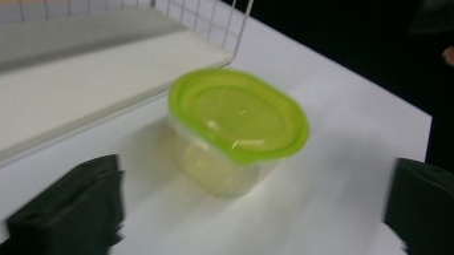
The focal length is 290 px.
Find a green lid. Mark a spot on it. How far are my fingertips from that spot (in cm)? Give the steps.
Where the fingertips would meet: pixel (251, 178), depth ~ 11.4 cm
Green lid: pixel (242, 116), depth ~ 21.6 cm
Ahead = object depth - fingertip depth = 21.6 - 11.4 = 10.2 cm
Right of the fingertips ~ 0.2 cm
Down from the fingertips ~ -4.0 cm
Straight-line distance = sqrt(ahead**2 + right**2 + down**2) = sqrt(10.2**2 + 0.2**2 + (-4.0)**2) = 11.0 cm
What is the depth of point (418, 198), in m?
0.075
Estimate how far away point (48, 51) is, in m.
0.275
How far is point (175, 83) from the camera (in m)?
0.211
